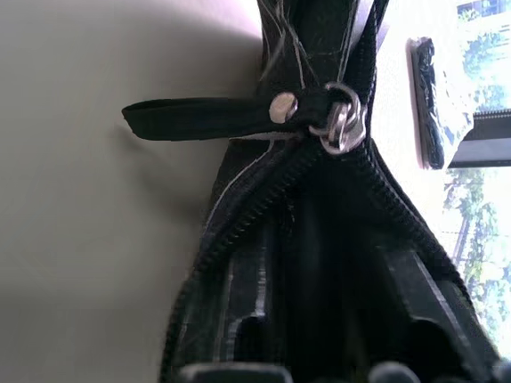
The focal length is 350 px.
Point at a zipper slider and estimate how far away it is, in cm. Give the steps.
Pixel: (343, 134)
Endpoints: (328, 153), (353, 91)
Span in pixels = sqrt((353 - 328)^2 + (153 - 91)^2) = 67 px
True span ≈ 1.3 cm
Distance = focal length * true span / span in pixels = 350 * 1.3 / 67 = 6.8 cm
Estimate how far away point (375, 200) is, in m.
0.067
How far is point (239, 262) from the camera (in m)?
0.061
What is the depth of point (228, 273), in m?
0.060
